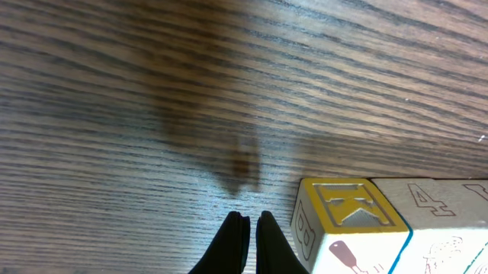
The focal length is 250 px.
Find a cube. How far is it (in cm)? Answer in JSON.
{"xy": [349, 228], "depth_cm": 8.2}
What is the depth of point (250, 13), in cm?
7.3
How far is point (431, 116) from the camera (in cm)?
9.5
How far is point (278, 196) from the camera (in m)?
0.108
